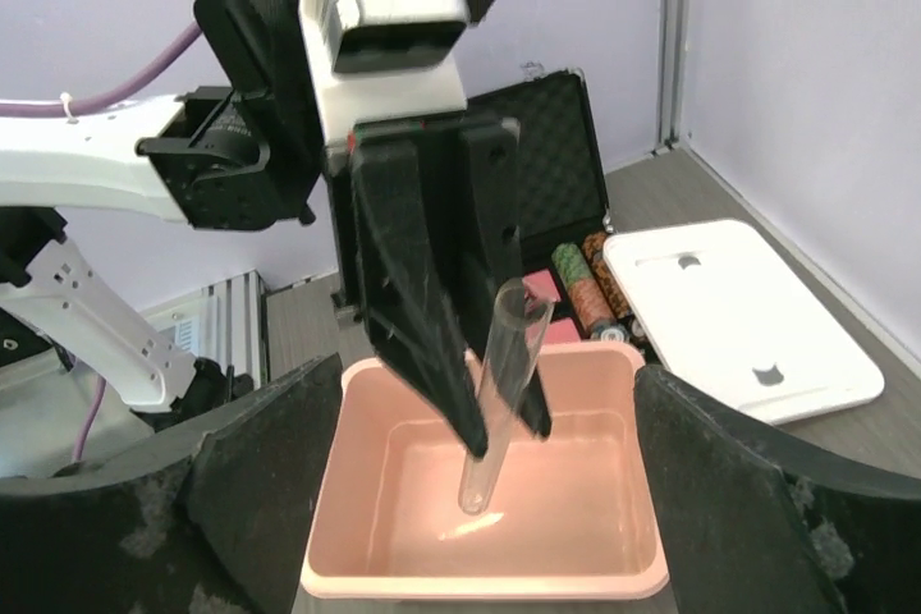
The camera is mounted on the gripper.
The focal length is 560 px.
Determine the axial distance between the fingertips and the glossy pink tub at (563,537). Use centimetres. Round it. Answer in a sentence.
The forward distance from the fingertips along the tool axis to the glossy pink tub at (563,537) is 9 cm.
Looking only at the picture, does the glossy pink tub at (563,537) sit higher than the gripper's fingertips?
No.
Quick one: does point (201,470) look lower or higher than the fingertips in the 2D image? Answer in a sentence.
Point (201,470) is lower in the 2D image.
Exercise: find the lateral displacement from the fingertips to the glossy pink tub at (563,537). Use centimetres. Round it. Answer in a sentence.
The side offset from the fingertips to the glossy pink tub at (563,537) works out to 7 cm right.
